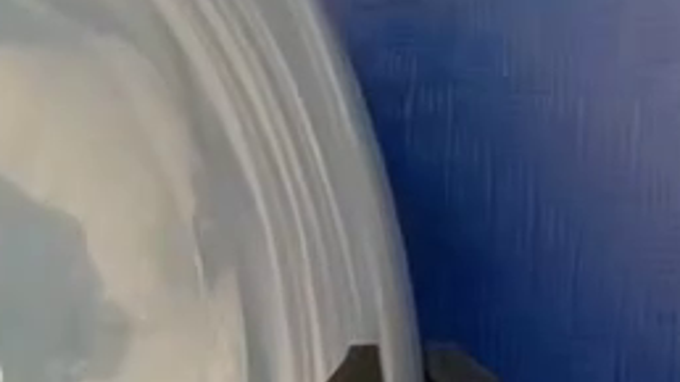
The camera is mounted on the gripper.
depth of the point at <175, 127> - 149 millimeters
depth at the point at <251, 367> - 140 millimeters
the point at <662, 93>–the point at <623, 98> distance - 7 millimeters
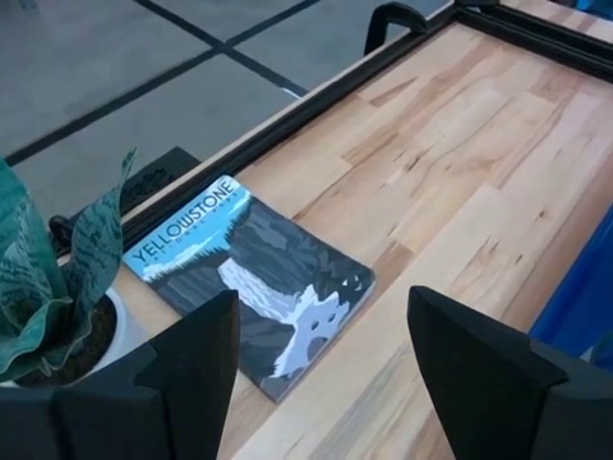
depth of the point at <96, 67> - 2161 millimeters
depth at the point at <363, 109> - 590 millimeters
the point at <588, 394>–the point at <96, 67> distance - 2569 millimeters
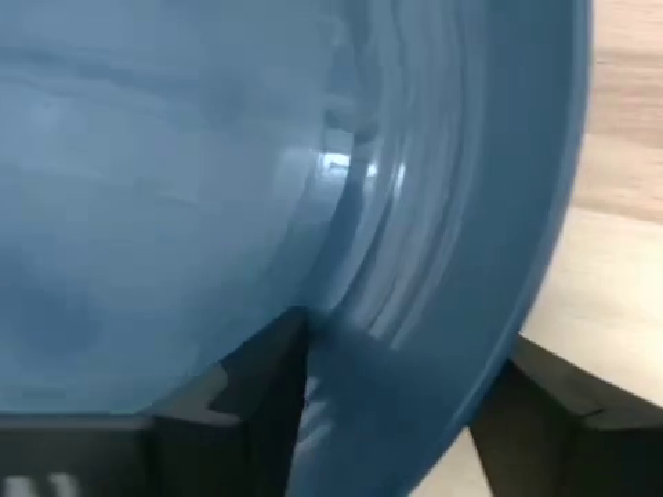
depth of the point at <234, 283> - 113 millimeters
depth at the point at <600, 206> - 105 millimeters
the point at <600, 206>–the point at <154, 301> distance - 113 millimeters
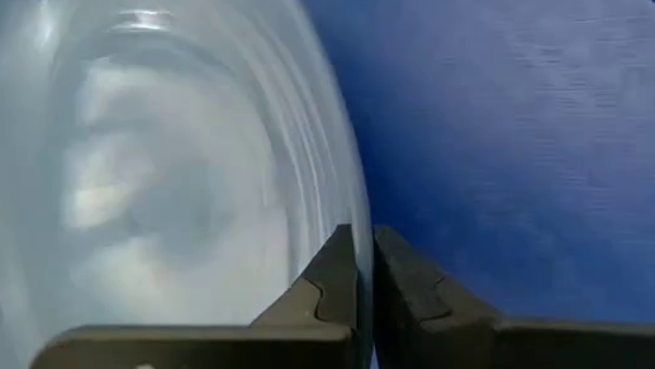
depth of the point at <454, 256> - 167 millimeters
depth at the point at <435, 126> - 168 millimeters
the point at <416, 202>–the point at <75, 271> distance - 171 millimeters
